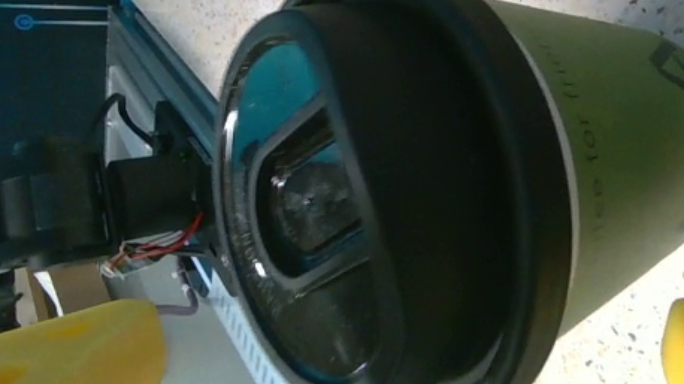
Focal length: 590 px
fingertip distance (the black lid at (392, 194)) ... 2.8 centimetres
